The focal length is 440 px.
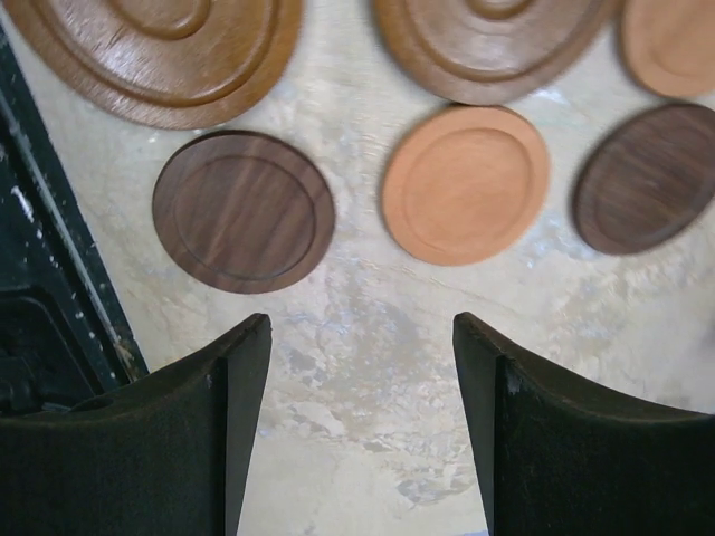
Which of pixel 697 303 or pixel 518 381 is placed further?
pixel 697 303

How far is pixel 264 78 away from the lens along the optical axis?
0.18 m

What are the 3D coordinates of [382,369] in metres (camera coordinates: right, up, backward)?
(0.012, -0.066, -0.302)

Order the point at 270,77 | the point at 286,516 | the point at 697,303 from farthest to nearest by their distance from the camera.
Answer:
1. the point at 286,516
2. the point at 697,303
3. the point at 270,77

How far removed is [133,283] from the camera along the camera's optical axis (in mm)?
238

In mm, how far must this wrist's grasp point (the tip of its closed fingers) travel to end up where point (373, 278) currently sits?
110

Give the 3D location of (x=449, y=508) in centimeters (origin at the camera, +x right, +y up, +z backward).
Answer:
(8.2, -22.8, -42.2)

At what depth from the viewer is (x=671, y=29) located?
197 mm

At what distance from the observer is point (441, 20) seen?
0.590 feet

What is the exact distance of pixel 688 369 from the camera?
1.157ft

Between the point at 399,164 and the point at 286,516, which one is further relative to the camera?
the point at 286,516

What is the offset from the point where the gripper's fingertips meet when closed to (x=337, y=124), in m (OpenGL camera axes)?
(-0.012, 0.086, -0.057)

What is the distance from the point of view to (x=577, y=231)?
0.26 meters

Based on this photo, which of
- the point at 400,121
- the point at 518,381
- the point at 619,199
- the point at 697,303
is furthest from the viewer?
the point at 697,303

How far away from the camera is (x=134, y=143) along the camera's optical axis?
19.9 cm

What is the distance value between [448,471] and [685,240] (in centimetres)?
25.9

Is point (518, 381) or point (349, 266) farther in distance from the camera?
point (349, 266)

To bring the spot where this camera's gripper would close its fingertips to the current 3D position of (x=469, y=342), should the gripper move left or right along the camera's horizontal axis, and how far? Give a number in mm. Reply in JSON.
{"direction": "right", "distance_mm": 31}

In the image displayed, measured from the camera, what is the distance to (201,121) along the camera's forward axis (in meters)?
0.19

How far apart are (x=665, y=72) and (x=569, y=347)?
18.6cm

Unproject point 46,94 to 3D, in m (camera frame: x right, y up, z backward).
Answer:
(-0.135, 0.076, -0.183)

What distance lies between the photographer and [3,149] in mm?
191

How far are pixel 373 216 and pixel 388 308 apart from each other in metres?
0.07

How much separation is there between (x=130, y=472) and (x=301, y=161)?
6.54 inches

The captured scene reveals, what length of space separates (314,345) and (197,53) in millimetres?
176

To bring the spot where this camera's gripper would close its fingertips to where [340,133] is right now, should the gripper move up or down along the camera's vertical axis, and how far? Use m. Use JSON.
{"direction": "up", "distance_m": 0.083}

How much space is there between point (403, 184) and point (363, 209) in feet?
0.09
